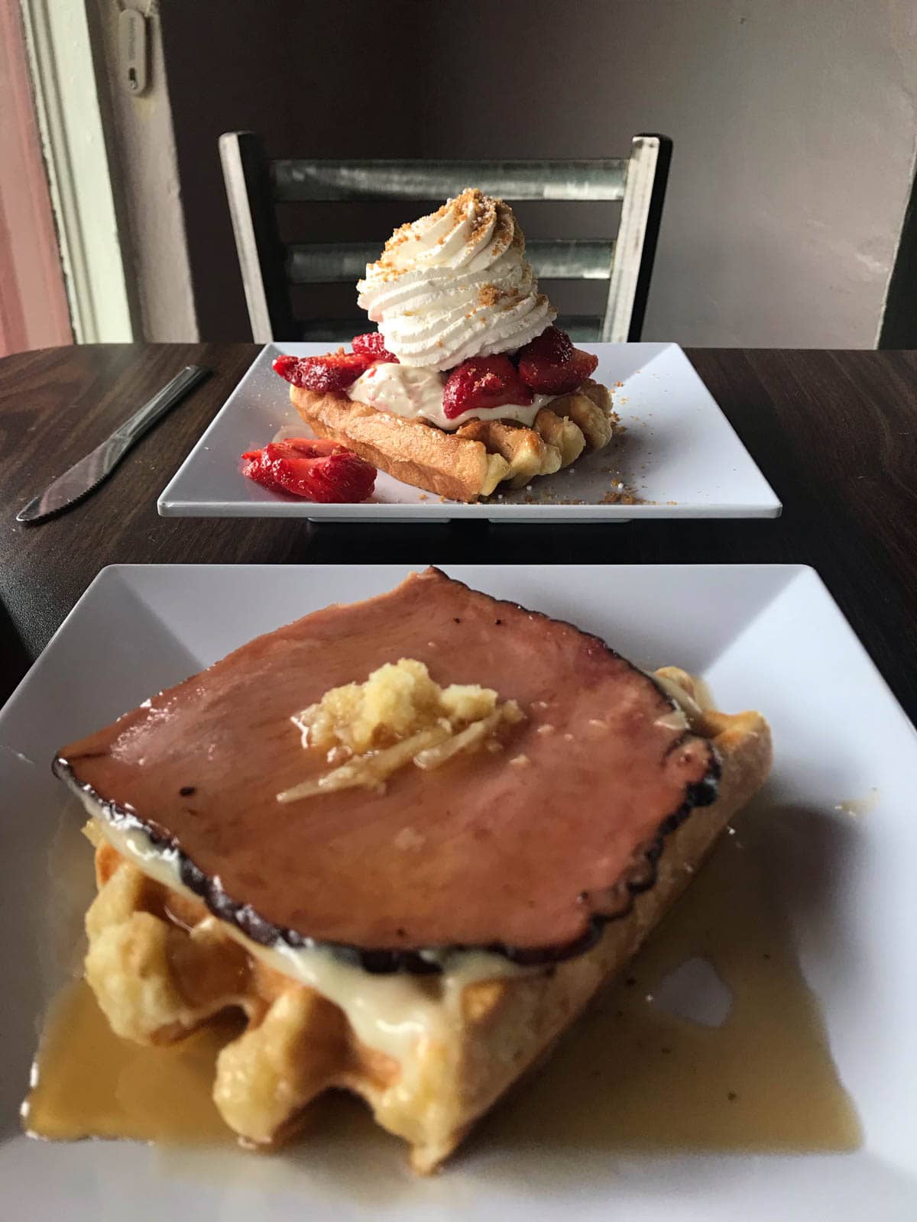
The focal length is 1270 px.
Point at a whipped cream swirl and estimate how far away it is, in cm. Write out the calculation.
Pixel: (455, 285)
Edges: (374, 321), (523, 256)
Size in the image = sqrt((523 - 374)^2 + (321 - 256)^2) = 163 px
True size: about 6.1 cm
Depth = focal length * true size / size in the image = 1270 * 6.1 / 163 = 47.5 cm
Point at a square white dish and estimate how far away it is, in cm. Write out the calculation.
Pixel: (647, 456)
Edges: (177, 470), (745, 451)
Size in the image = sqrt((745 - 177)^2 + (470 - 451)^2) = 568 px
True size: about 19.8 cm
Depth = focal length * true size / size in the image = 1270 * 19.8 / 568 = 44.3 cm
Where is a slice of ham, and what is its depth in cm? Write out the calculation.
Pixel: (422, 829)
Edges: (60, 775), (711, 790)
Size in the image = sqrt((711 - 60)^2 + (790 - 775)^2) = 651 px
True size: about 13.1 cm
Depth = focal length * true size / size in the image = 1270 * 13.1 / 651 = 25.6 cm
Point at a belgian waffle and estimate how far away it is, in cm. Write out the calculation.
Pixel: (315, 1036)
Edges: (115, 1030), (761, 781)
Size in the image = sqrt((761 - 115)^2 + (1030 - 781)^2) = 692 px
True size: about 12.9 cm
Depth = focal length * true size / size in the image = 1270 * 12.9 / 692 = 23.7 cm
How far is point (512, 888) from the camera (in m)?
0.238
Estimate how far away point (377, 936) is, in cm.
22.9
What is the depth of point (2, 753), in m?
0.277
